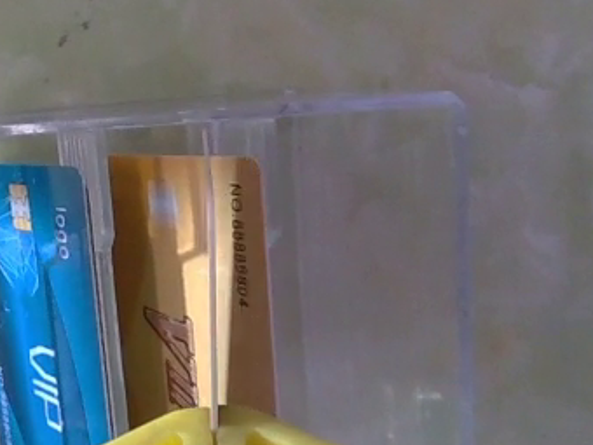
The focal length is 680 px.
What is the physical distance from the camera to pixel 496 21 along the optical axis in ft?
0.60

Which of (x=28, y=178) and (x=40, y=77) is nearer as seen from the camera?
(x=28, y=178)

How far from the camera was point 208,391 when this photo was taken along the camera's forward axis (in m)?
0.14

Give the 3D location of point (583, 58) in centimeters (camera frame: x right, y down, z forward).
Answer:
(7.6, -4.4, 18.9)

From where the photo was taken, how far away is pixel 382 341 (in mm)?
198

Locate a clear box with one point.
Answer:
[372,281]

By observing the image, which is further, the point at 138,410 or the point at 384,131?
the point at 384,131

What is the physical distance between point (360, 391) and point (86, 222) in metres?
0.10

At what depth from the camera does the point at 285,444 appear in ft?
0.27

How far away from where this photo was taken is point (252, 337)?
0.447 ft

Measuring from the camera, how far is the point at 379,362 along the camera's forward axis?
0.20m

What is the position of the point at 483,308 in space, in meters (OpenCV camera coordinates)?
(0.051, 0.023, 0.199)

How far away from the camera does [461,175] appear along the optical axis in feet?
0.63

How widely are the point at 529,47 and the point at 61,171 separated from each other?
0.13m

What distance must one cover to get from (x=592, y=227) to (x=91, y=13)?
148 mm

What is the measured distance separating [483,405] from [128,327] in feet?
0.35

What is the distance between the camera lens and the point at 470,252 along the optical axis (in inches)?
7.70

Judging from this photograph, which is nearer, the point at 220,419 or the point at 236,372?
the point at 220,419
